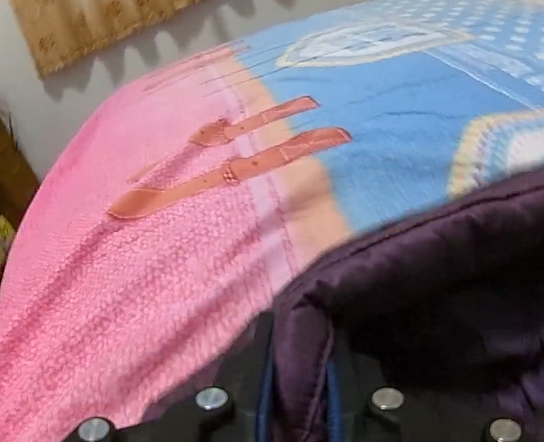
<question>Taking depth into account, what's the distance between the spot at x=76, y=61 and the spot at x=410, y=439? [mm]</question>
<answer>That's roughly 1994 mm.</answer>
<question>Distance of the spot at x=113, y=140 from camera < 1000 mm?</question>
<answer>yes</answer>
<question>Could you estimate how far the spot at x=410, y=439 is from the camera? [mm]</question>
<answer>Maybe 59 mm.</answer>
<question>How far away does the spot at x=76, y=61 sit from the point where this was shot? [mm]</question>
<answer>1598 mm.</answer>
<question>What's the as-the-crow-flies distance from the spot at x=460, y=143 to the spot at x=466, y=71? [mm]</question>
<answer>Somewhere around 199 mm.</answer>
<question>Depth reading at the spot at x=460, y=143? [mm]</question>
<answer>Close to 344 mm.</answer>
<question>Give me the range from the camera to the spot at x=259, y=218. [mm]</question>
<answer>Its depth is about 340 mm.</answer>
